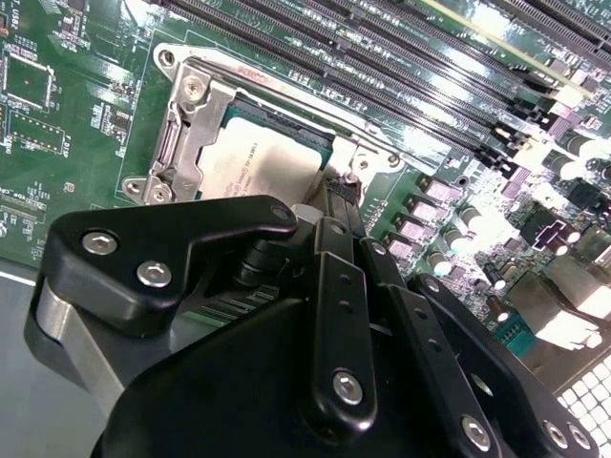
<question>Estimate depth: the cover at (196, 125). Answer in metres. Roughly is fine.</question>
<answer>0.14 m</answer>
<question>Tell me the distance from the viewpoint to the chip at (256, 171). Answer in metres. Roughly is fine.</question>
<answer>0.15 m</answer>
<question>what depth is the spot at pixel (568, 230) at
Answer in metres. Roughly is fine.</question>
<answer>0.16 m</answer>
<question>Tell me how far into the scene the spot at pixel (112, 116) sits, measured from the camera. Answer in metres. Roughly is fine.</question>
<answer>0.14 m</answer>
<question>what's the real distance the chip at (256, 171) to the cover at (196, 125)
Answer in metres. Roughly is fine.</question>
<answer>0.03 m</answer>
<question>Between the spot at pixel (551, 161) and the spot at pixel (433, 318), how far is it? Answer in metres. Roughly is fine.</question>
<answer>0.10 m</answer>
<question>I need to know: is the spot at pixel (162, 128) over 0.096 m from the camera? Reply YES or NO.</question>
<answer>YES</answer>
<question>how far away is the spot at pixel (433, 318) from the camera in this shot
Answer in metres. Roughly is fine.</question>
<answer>0.09 m</answer>
